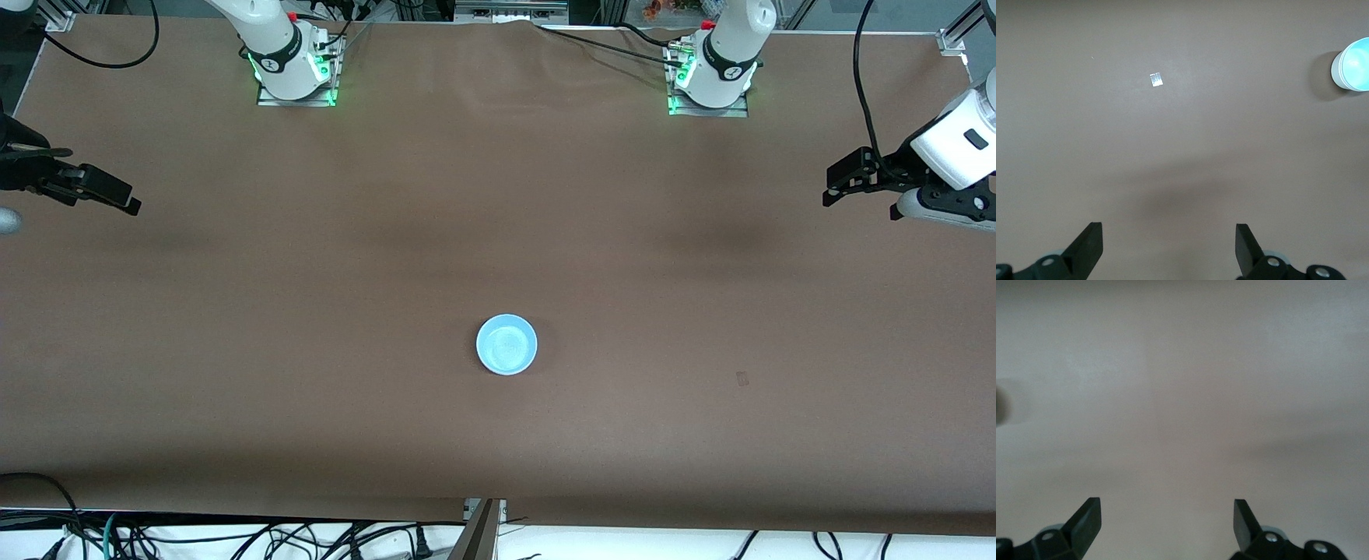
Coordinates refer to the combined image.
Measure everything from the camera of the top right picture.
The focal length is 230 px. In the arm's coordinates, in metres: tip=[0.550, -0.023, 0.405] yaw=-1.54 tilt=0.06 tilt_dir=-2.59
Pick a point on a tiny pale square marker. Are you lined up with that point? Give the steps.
Tiny pale square marker: pixel (1155, 79)
Spot straight below the gripper: (1175, 144)
Offset right in the image ≈ -0.042 m
Offset up in the image ≈ 0.160 m
Image right, in the arm's axes = (cos(yaw), sin(yaw)) = (cos(-1.54), sin(-1.54)) = (0.031, -1.000)
Image up, in the arm's axes = (-sin(yaw), cos(yaw)) = (1.000, 0.031)
Move = offset right · image right + offset up · image up = -0.042 · (0.031, -1.000) + 0.160 · (1.000, 0.031) = (0.159, 0.047) m
Target = tip + move = (0.550, -0.023) + (0.159, 0.047) = (0.709, 0.024) m
Length of the move = √(0.159² + 0.047²) = 0.166 m
Lined up (within 0.02 m)? 0.166 ≥ 0.02, so no
